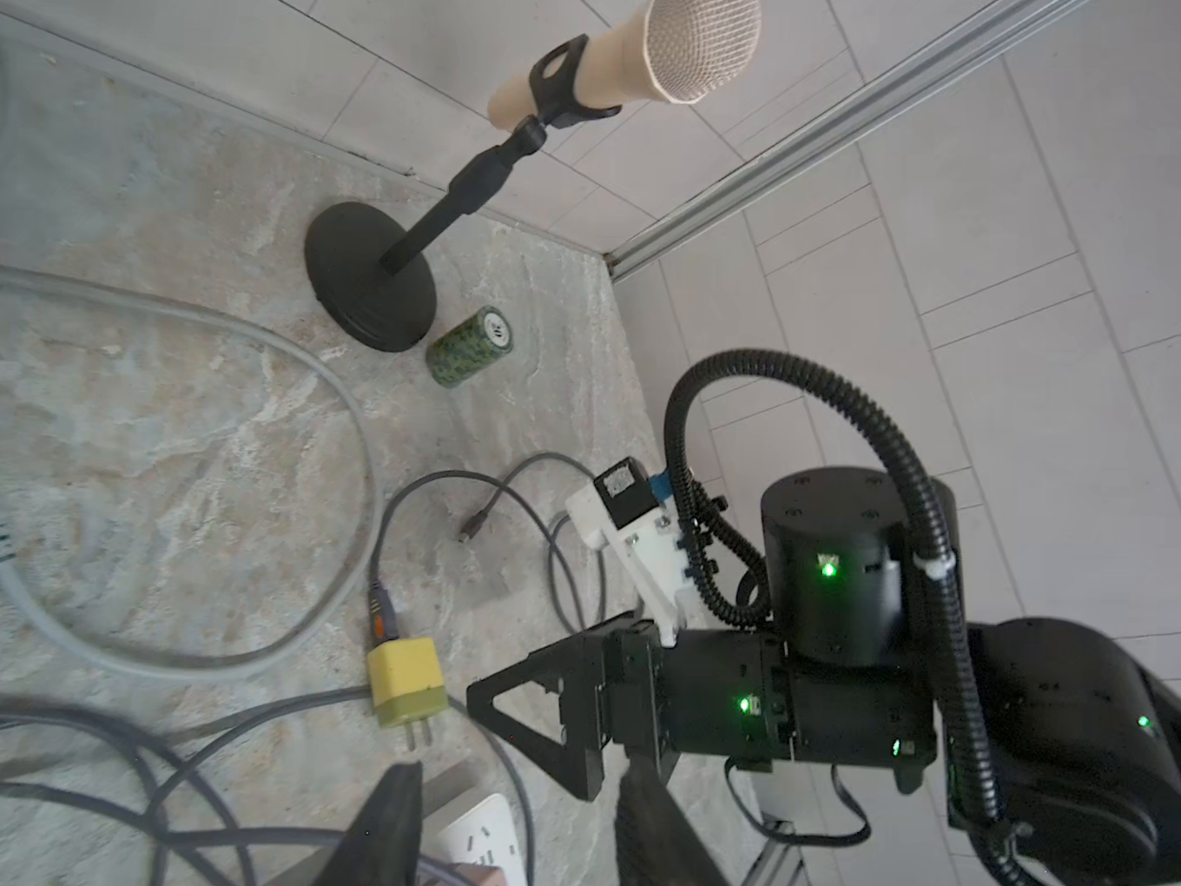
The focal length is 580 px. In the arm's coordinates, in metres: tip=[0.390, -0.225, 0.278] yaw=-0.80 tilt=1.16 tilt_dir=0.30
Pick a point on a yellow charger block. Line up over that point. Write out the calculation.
Yellow charger block: at (403, 666)
Where the gripper would land: (94, 784)
Gap right in the image ≈ 0.140 m
Gap up in the image ≈ 0.059 m
Image right, in the arm's axes = (cos(yaw), sin(yaw)) = (cos(-0.80), sin(-0.80)) = (0.697, -0.717)
Image up, in the arm's axes = (-sin(yaw), cos(yaw)) = (0.717, 0.697)
Move = gap right * image right + gap up * image up = 0.140 * (0.697, -0.717) + 0.059 * (0.717, 0.697) = (0.140, -0.059) m
Target = tip + move = (0.390, -0.225) + (0.140, -0.059) = (0.530, -0.284) m
Distance to move = sqrt(0.140^2 + (-0.059)^2) = 0.152 m
Lined up already (within 0.02 m)? 0.152 >= 0.02, so no
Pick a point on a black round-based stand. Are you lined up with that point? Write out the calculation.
Black round-based stand: at (380, 304)
Where the gripper would land: (94, 784)
Gap right in the image ≈ 0.090 m
Gap up in the image ≈ 0.297 m
Image right, in the arm's axes = (cos(yaw), sin(yaw)) = (cos(-0.80), sin(-0.80)) = (0.697, -0.717)
Image up, in the arm's axes = (-sin(yaw), cos(yaw)) = (0.717, 0.697)
Move = gap right * image right + gap up * image up = 0.090 * (0.697, -0.717) + 0.297 * (0.717, 0.697) = (0.276, 0.142) m
Target = tip + move = (0.390, -0.225) + (0.276, 0.142) = (0.666, -0.083) m
Distance to move = sqrt(0.276^2 + 0.142^2) = 0.310 m
Lined up (within 0.02 m)? 0.310 >= 0.02, so no
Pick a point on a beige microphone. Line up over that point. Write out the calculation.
Beige microphone: at (681, 47)
Where the gripper would land: (94, 784)
Gap right in the image ≈ 0.078 m
Gap up in the image ≈ 0.267 m
Image right, in the arm's axes = (cos(yaw), sin(yaw)) = (cos(-0.80), sin(-0.80)) = (0.697, -0.717)
Image up, in the arm's axes = (-sin(yaw), cos(yaw)) = (0.717, 0.697)
Move = gap right * image right + gap up * image up = 0.078 * (0.697, -0.717) + 0.267 * (0.717, 0.697) = (0.246, 0.130) m
Target = tip + move = (0.390, -0.225) + (0.246, 0.130) = (0.636, -0.095) m
Distance to move = sqrt(0.246^2 + 0.130^2) = 0.278 m
Lined up already (within 0.02 m)? 0.278 >= 0.02, so no
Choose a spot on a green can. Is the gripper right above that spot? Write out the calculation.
Green can: at (478, 340)
Where the gripper would land: (94, 784)
Gap right in the image ≈ 0.155 m
Gap up in the image ≈ 0.279 m
Image right, in the arm's axes = (cos(yaw), sin(yaw)) = (cos(-0.80), sin(-0.80)) = (0.697, -0.717)
Image up, in the arm's axes = (-sin(yaw), cos(yaw)) = (0.717, 0.697)
Move = gap right * image right + gap up * image up = 0.155 * (0.697, -0.717) + 0.279 * (0.717, 0.697) = (0.308, 0.083) m
Target = tip + move = (0.390, -0.225) + (0.308, 0.083) = (0.698, -0.142) m
Distance to move = sqrt(0.308^2 + 0.083^2) = 0.319 m
Lined up (within 0.02 m)? 0.319 >= 0.02, so no
